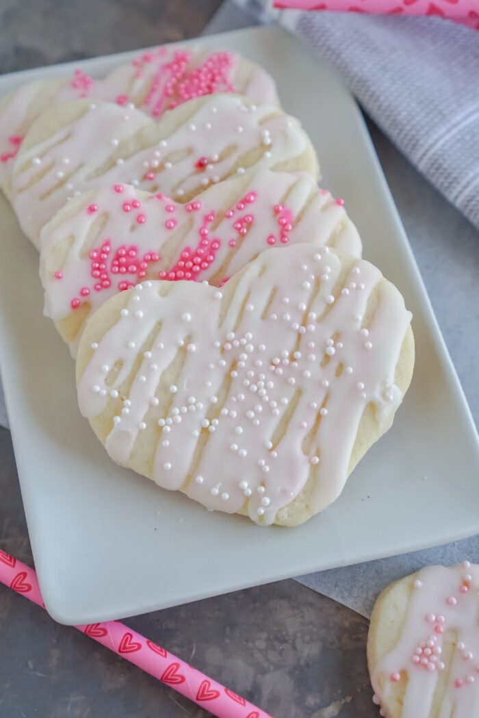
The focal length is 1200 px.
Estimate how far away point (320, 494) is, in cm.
26.7
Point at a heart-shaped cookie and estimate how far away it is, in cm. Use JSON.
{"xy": [249, 379], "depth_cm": 26.9}
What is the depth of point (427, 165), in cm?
31.2
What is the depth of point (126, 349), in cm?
27.1
